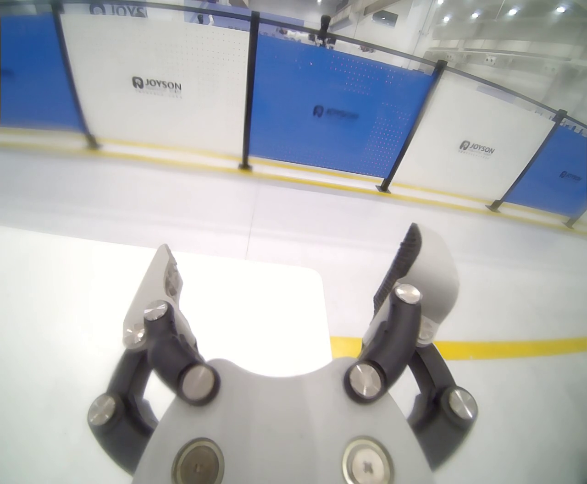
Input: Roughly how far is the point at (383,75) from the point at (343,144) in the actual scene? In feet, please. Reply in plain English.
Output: Around 1.9 feet, point to point.
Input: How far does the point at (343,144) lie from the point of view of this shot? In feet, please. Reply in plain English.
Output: 6.6 feet from the camera.
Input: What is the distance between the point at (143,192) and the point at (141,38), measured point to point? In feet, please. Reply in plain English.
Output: Roughly 3.7 feet in a straight line.
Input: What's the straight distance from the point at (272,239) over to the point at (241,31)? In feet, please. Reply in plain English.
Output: Around 4.9 feet.
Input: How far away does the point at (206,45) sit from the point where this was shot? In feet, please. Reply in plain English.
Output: About 5.0 feet.
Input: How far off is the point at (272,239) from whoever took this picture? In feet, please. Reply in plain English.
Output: The point at (272,239) sits about 4.7 feet away.
